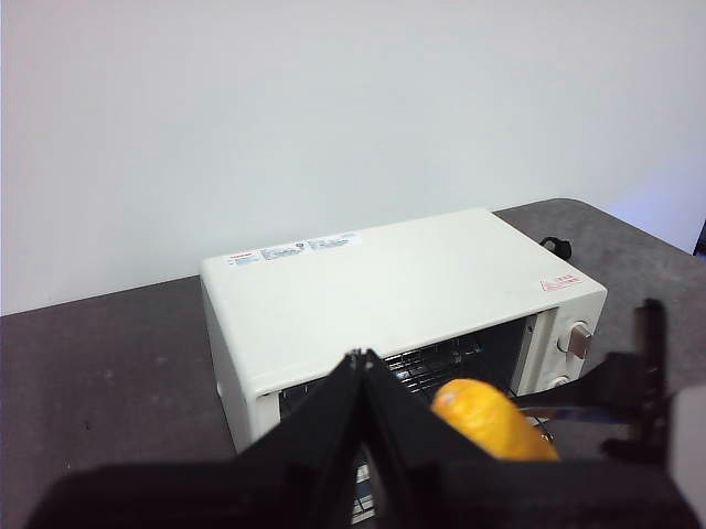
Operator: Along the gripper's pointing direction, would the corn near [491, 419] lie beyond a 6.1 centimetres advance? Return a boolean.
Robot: true
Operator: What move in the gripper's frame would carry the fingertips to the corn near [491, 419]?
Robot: 68 millimetres to the right, 100 millimetres down, 117 millimetres forward
